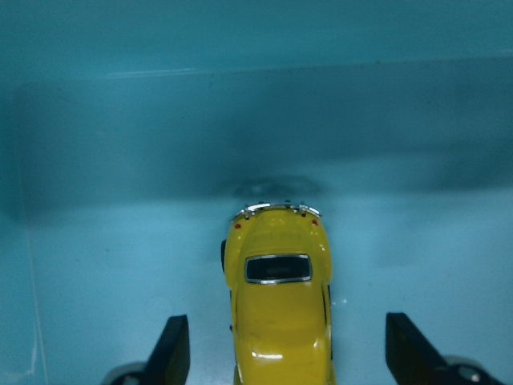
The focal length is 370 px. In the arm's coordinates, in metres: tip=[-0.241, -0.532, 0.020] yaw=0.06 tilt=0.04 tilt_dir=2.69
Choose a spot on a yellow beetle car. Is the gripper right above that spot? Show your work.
Yellow beetle car: at (275, 250)
Going straight down, the gripper lands at: (286, 329)
Error right in the image: about -0.005 m
Error up in the image: about 0.037 m
Image right, in the arm's axes = (cos(yaw), sin(yaw)) = (cos(0.06), sin(0.06)) = (0.998, 0.060)
Image up, in the arm's axes = (-sin(yaw), cos(yaw)) = (-0.060, 0.998)
Move = error right * image right + error up * image up = -0.005 * (0.998, 0.060) + 0.037 * (-0.060, 0.998) = (-0.007, 0.037) m
Target = tip + move = (-0.241, -0.532) + (-0.007, 0.037) = (-0.248, -0.495) m
Distance to move = sqrt((-0.007)^2 + 0.037^2) = 0.038 m
Lined up (within 0.02 m)? 0.038 >= 0.02, so no
